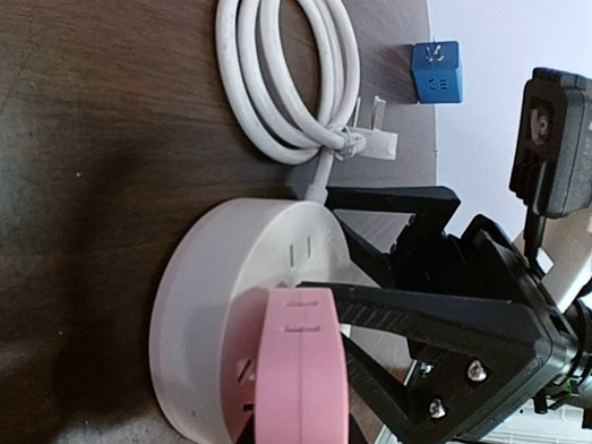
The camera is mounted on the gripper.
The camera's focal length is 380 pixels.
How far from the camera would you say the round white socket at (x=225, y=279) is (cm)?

about 10.0 cm

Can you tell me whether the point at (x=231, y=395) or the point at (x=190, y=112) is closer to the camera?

the point at (x=231, y=395)

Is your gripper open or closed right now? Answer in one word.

Closed

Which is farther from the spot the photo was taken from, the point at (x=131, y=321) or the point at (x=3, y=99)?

the point at (x=131, y=321)

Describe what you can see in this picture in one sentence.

A black gripper is at a pink block-like object in front of a round white power socket with a coiled white cord, on a dark wooden surface, with a small blue cube-shaped adapter in the background.

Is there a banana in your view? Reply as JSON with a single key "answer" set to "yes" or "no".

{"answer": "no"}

